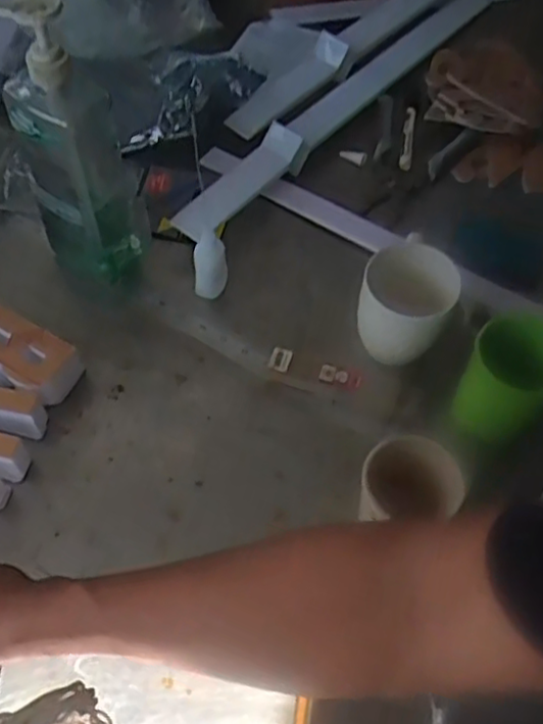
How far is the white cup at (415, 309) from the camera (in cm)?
63.5
